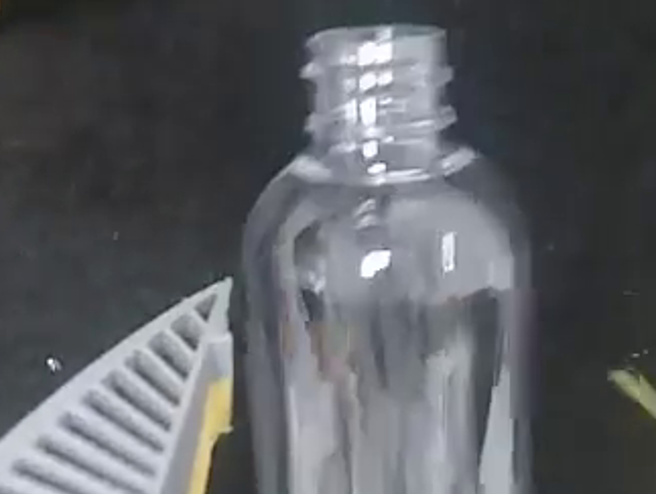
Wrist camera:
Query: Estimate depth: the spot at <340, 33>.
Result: About 15.0 cm.
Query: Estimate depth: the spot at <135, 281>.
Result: About 15.4 cm.
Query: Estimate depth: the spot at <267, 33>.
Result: About 14.8 cm.
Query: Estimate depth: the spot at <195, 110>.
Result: About 14.9 cm.
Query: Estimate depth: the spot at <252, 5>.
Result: About 14.7 cm.
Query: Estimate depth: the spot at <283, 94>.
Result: About 15.1 cm.
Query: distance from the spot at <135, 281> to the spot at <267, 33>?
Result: It comes to 4.6 cm.
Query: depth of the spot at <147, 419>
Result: Its depth is about 10.4 cm.
